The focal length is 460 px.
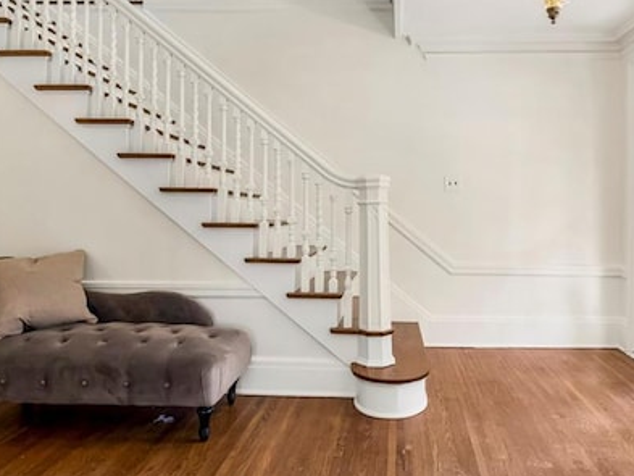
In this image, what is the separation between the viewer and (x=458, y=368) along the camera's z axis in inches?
125

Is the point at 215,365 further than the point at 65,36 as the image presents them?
No

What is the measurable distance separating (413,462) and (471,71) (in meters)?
2.87

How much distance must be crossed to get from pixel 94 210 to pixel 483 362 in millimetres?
2780

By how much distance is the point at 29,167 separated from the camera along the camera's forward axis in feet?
10.3

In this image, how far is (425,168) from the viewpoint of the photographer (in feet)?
12.0

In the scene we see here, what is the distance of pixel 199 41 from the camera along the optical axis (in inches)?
151

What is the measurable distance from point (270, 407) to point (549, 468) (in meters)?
1.48

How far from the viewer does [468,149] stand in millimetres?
3597

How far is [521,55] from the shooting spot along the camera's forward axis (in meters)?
3.46

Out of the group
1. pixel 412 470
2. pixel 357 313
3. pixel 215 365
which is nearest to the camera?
pixel 412 470

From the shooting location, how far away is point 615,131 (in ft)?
11.1

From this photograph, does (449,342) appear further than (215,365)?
Yes

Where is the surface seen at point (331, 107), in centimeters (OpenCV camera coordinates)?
(13, -107, 373)

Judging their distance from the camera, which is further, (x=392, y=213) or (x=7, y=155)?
(x=392, y=213)

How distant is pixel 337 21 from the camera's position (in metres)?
3.65

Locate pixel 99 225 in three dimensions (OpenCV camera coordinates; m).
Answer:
(-1.31, -0.09, 3.07)

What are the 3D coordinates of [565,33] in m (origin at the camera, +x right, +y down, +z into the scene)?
(1.95, -1.60, 3.31)

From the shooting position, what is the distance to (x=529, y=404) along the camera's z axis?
101 inches

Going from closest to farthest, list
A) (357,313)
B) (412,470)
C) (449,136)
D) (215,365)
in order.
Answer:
1. (412,470)
2. (215,365)
3. (357,313)
4. (449,136)

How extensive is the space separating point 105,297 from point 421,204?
90.5 inches

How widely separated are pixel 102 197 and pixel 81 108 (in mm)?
574

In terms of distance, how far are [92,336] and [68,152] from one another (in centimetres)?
119
